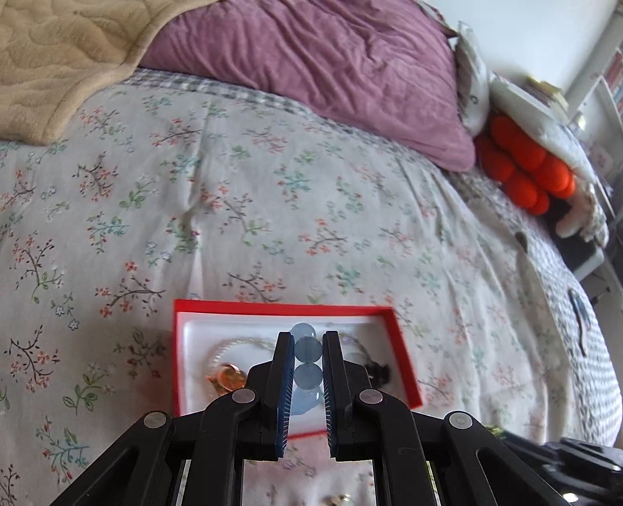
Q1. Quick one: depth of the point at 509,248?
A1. In this image, the depth of the point at 509,248 is roughly 47.4 centimeters.

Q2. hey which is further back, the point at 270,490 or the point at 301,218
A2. Comparing how far the point at 270,490 and the point at 301,218 are from the camera, the farther is the point at 301,218.

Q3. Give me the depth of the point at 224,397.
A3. The point at 224,397 has a depth from the camera of 7.6 centimeters.

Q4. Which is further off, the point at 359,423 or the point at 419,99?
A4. Between the point at 359,423 and the point at 419,99, the more distant from the lens is the point at 419,99.

